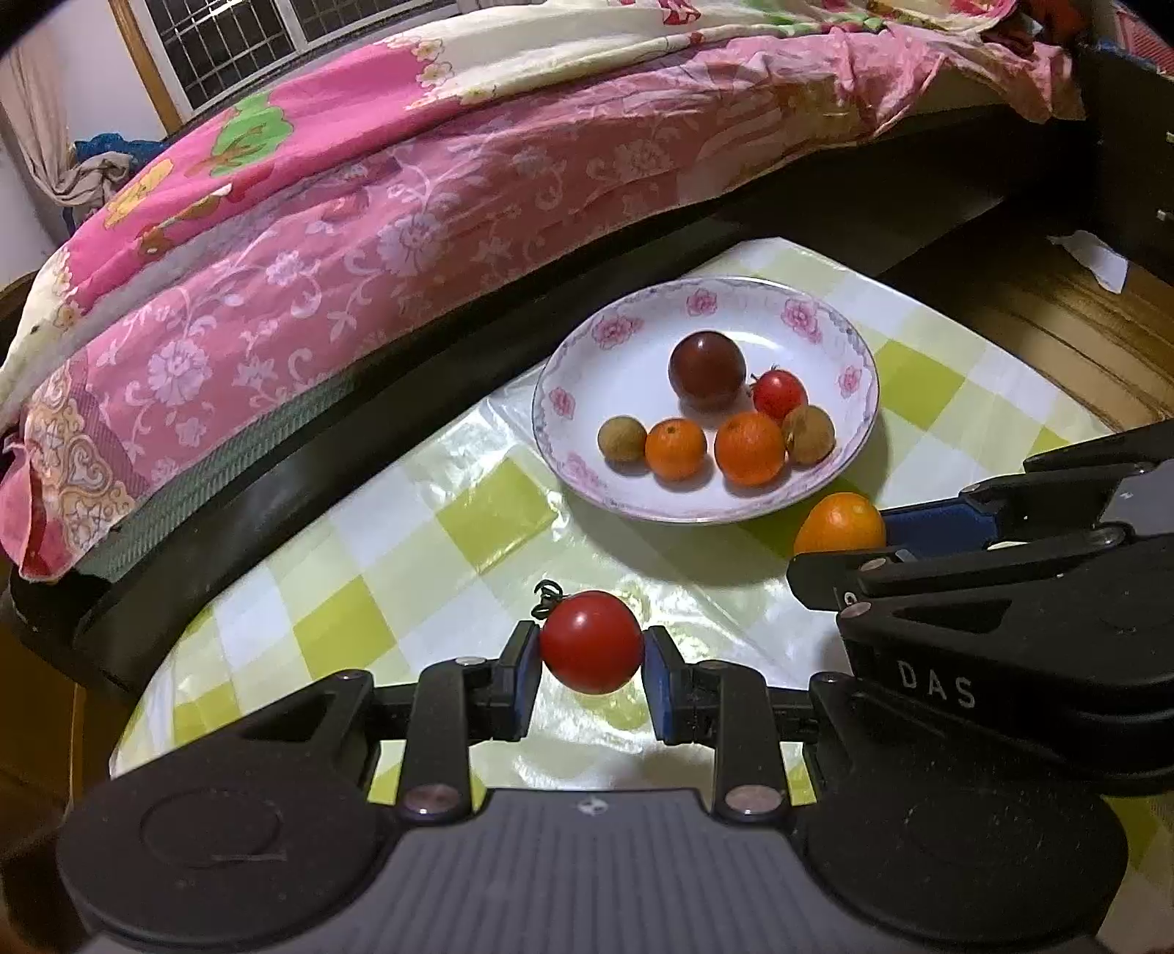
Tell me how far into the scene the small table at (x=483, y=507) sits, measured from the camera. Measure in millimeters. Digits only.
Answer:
303
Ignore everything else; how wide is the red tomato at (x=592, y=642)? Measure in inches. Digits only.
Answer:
1
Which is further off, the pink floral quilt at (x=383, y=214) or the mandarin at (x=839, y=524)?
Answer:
pink floral quilt
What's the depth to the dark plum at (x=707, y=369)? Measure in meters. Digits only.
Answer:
0.27
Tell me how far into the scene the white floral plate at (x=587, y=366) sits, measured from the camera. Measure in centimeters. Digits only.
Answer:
32
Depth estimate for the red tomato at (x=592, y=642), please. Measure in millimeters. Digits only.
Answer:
140
